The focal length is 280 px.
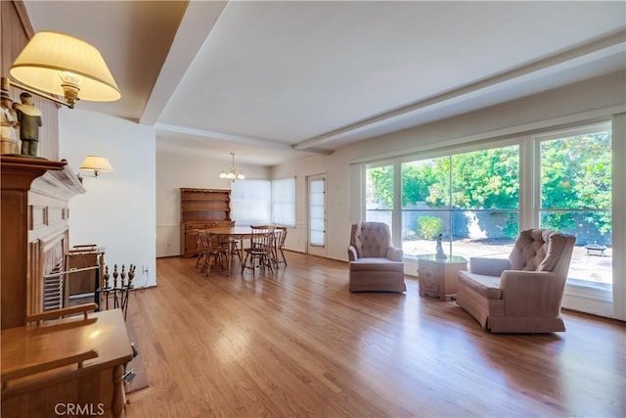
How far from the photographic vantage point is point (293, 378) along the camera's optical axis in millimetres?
2004

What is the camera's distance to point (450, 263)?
12.3 ft

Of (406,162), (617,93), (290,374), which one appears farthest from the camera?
(406,162)

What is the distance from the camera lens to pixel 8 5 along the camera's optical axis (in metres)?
1.72

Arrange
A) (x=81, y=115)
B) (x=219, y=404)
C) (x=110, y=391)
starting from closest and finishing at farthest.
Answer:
(x=110, y=391) → (x=219, y=404) → (x=81, y=115)

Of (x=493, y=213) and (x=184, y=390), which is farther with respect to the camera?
(x=493, y=213)

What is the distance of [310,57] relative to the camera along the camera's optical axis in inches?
102

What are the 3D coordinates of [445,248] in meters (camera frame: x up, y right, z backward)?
(-0.65, 2.20, -4.61)

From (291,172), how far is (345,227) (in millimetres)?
2635

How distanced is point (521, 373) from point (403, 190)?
11.6 feet

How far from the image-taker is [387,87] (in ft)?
10.7

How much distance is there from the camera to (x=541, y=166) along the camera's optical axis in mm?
3547

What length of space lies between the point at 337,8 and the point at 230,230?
180 inches

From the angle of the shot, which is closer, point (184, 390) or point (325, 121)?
point (184, 390)

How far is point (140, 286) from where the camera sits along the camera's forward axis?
13.8 ft

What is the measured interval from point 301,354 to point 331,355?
245mm

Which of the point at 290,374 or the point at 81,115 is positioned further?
the point at 81,115

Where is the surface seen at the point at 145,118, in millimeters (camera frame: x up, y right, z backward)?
(1285, -2395, -3967)

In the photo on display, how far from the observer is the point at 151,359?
225 cm

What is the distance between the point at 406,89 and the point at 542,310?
8.94ft

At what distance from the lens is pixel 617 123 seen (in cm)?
296

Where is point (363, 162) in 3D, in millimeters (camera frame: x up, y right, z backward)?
(974, 1067, -5887)

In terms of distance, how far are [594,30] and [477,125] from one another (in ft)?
6.11
